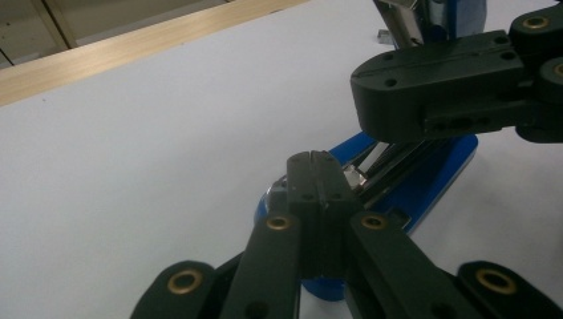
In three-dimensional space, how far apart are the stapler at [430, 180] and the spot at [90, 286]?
~0.160m.
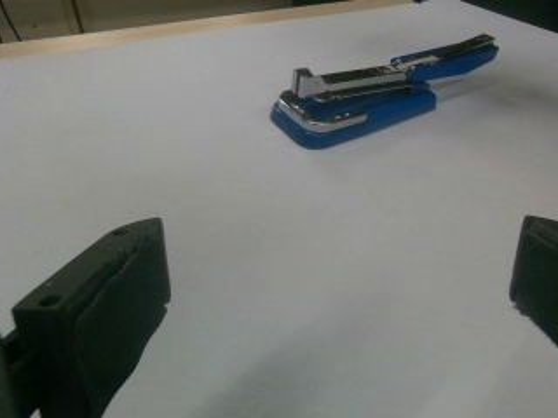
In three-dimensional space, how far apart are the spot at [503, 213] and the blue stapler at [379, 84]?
~0.124m.
